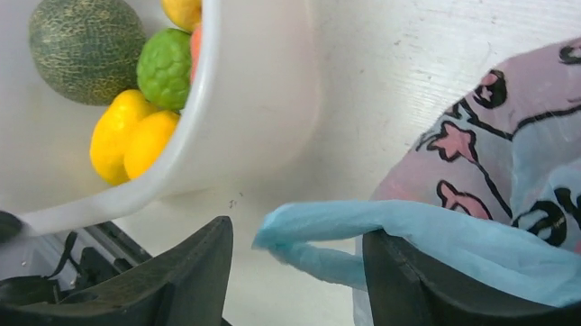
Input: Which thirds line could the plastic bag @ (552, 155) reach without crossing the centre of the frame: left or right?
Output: Right
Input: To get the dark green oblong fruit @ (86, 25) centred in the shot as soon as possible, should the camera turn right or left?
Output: Left
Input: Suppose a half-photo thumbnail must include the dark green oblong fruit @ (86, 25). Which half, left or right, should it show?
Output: Left
